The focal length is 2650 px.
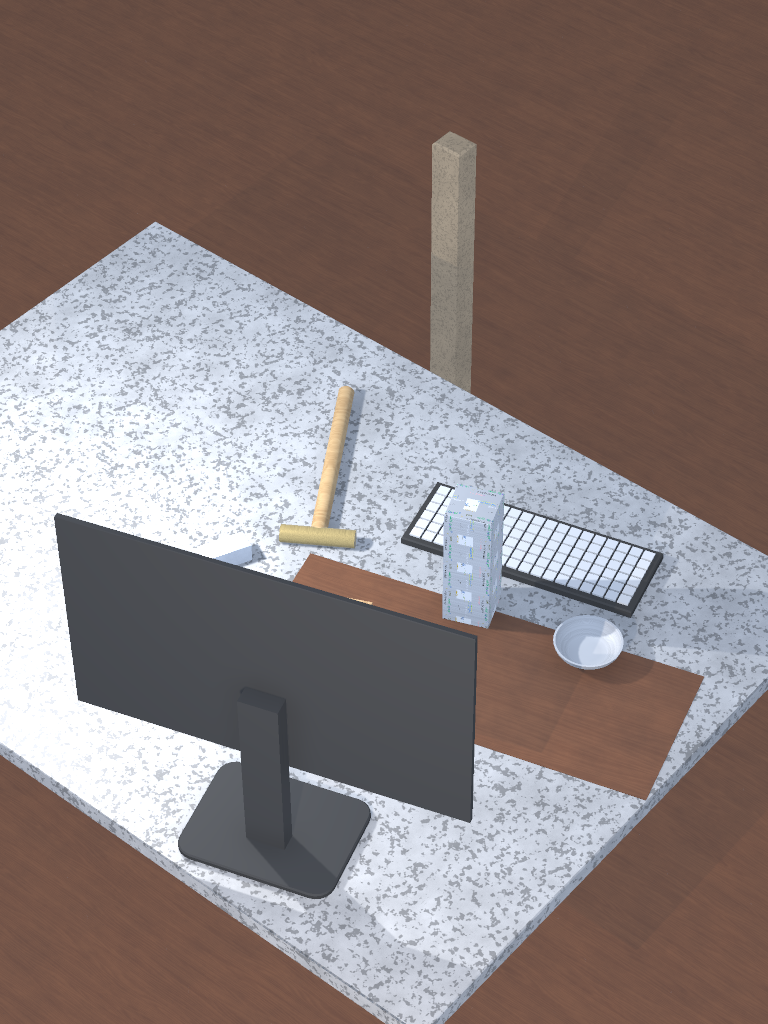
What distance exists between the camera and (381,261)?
5.696 metres

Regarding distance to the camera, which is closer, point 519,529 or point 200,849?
point 200,849

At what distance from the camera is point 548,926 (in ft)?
14.590

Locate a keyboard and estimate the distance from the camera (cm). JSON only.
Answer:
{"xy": [552, 555], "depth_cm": 381.3}

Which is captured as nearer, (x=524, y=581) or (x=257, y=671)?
(x=257, y=671)

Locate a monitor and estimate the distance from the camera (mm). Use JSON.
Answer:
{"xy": [272, 697], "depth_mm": 3274}

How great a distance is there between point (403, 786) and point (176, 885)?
1.303 meters

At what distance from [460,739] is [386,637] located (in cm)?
17.2

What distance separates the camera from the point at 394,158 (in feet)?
19.536

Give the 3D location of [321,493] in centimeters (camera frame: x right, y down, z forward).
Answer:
(-9.2, -2.7, 389.6)

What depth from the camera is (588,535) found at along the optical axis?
3842 millimetres

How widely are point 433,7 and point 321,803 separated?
3301 mm

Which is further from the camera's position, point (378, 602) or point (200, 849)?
point (378, 602)

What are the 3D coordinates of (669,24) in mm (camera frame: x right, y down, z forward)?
(682, -1165, 6322)

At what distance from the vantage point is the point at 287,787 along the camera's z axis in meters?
3.381

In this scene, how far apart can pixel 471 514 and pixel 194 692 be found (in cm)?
49.9

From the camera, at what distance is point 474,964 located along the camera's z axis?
3327 millimetres

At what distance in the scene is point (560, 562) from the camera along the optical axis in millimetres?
3804

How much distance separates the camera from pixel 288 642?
125.84 inches
